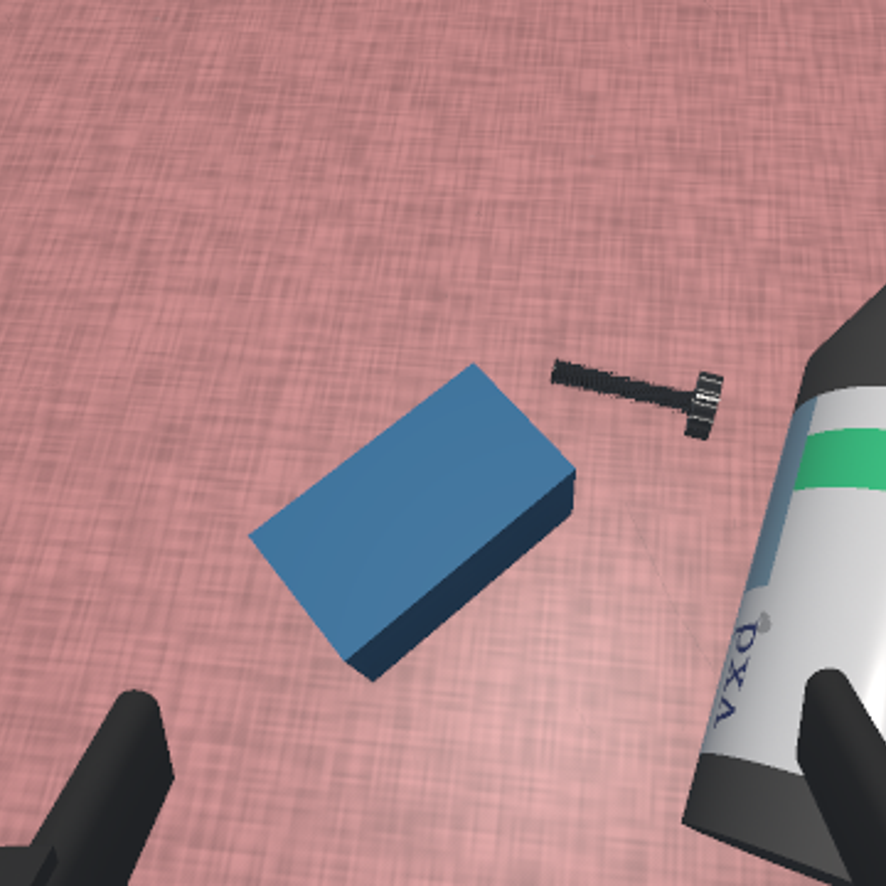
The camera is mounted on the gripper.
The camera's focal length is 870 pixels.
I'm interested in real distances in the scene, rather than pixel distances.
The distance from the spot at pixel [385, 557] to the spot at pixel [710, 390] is 0.10 metres.
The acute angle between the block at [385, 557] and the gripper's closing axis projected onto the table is 39 degrees.
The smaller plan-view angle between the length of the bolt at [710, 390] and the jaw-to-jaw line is 18 degrees.
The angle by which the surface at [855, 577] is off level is 26 degrees.
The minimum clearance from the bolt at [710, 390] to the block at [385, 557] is 0.02 metres.
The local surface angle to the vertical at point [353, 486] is 90 degrees.
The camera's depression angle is 66 degrees.
